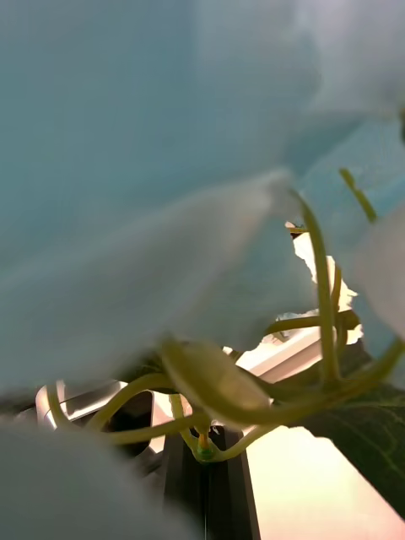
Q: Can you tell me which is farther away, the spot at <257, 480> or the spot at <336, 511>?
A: spot at <257, 480>
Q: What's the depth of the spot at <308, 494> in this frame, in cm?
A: 36.8
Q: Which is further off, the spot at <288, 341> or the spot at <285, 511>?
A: spot at <288, 341>
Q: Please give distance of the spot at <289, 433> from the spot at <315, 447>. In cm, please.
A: 4.5
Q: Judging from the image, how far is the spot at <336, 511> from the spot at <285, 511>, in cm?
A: 5.8
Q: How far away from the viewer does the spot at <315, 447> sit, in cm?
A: 40.7
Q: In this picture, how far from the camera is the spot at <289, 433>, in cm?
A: 44.7
